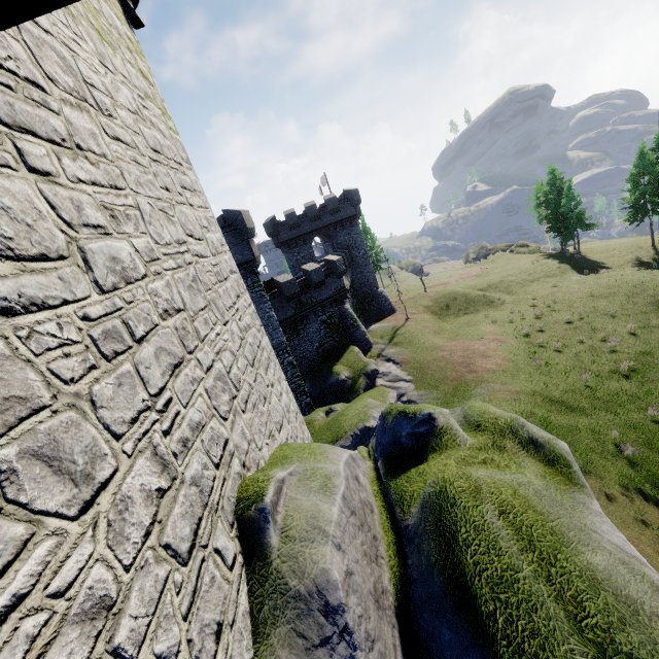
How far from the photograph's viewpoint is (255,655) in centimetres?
270

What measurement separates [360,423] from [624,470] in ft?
43.0

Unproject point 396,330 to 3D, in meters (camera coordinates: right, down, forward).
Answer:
(7.29, 0.06, 35.59)

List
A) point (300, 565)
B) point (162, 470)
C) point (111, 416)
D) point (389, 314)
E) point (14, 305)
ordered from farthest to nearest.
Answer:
point (389, 314), point (300, 565), point (162, 470), point (111, 416), point (14, 305)

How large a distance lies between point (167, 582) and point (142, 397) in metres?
1.23

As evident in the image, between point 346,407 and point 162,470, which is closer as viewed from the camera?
point 162,470

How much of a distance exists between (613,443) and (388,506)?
18642mm

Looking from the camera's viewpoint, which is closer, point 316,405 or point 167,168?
point 167,168

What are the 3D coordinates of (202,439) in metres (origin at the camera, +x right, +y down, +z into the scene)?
(-1.22, 1.05, 3.17)

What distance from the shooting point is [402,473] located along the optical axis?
5371 millimetres

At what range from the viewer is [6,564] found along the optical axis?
1.32 m

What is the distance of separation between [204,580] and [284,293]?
27136mm

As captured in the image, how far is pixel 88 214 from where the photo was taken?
269 centimetres

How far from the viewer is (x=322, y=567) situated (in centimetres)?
321

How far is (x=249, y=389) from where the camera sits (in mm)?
5117

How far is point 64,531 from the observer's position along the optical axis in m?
1.58

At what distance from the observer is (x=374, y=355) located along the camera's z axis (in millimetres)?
32250

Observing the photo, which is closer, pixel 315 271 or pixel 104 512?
pixel 104 512

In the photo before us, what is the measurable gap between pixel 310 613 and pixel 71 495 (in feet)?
8.00

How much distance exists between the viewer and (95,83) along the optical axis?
3.70m

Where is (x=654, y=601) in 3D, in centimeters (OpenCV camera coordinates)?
(334, 280, 338)

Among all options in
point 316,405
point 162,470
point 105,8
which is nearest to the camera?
point 162,470

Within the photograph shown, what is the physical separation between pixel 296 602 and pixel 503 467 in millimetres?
3641
